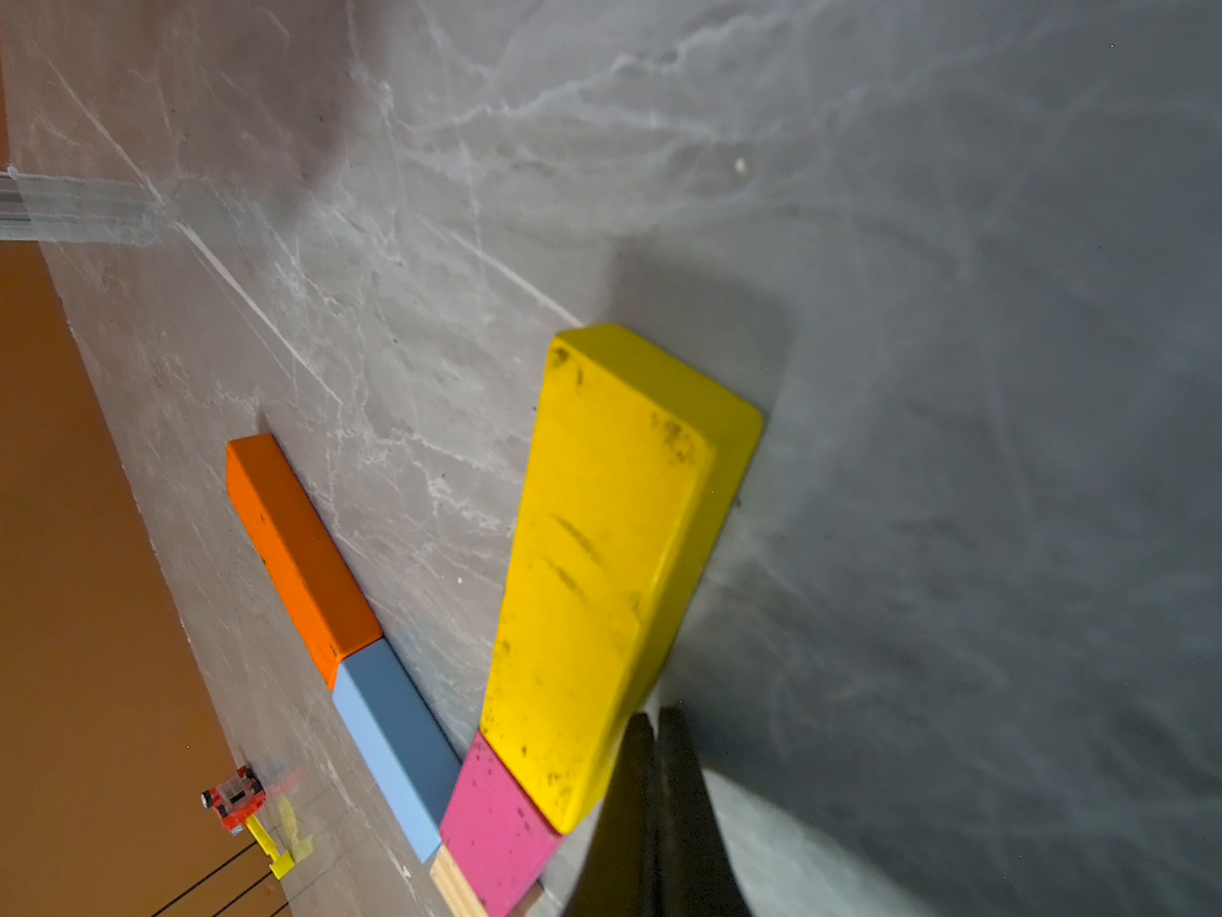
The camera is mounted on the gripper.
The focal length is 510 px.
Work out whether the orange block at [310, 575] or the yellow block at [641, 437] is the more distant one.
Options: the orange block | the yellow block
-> the orange block
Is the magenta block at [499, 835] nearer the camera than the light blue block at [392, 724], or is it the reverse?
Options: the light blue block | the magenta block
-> the magenta block
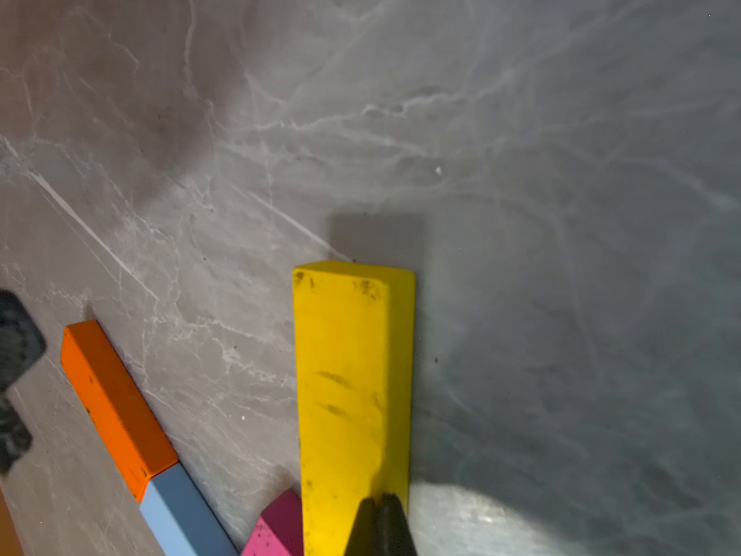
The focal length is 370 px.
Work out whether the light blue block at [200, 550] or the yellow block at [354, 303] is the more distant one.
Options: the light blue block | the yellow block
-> the light blue block
